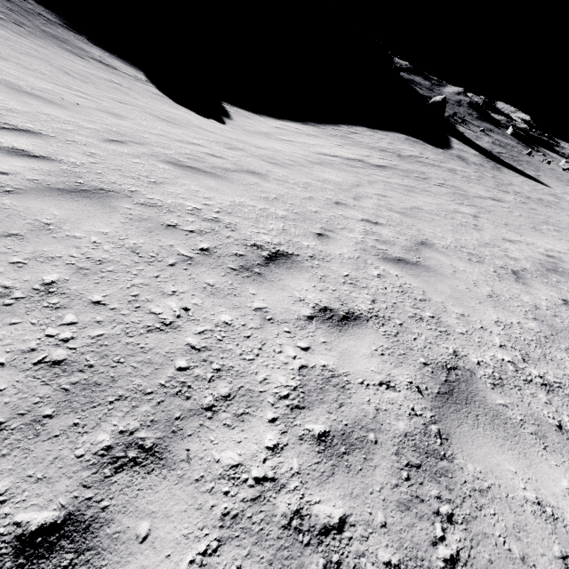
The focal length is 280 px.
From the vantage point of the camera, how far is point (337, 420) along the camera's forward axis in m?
1.85

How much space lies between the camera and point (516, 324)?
3977 millimetres

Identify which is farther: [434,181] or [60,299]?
[434,181]

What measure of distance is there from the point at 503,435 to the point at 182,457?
2350mm

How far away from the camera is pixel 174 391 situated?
1.66m

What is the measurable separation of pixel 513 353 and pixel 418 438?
2226mm

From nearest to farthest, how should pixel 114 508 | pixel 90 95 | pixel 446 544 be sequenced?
pixel 114 508 < pixel 446 544 < pixel 90 95

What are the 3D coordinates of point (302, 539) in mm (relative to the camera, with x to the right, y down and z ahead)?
(83, 1154, 1289)

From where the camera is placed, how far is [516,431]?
2268 millimetres

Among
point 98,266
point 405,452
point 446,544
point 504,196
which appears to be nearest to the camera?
point 446,544

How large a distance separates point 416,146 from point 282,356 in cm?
3752

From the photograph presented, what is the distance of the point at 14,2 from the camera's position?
16156 mm

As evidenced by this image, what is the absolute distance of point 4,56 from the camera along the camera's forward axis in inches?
325

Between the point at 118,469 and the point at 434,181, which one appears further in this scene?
the point at 434,181

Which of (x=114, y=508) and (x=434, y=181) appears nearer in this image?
(x=114, y=508)

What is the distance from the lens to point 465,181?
20875mm

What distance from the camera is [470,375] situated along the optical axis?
2686mm

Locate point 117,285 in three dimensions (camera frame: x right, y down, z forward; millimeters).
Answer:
(-1254, 10, 2141)

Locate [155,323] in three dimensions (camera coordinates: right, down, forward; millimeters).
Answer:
(-906, 271, 1992)

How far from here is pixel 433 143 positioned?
41812 mm

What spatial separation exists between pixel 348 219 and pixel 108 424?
5.41 metres

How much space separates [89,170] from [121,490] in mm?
3805

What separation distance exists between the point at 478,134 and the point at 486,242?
226 feet
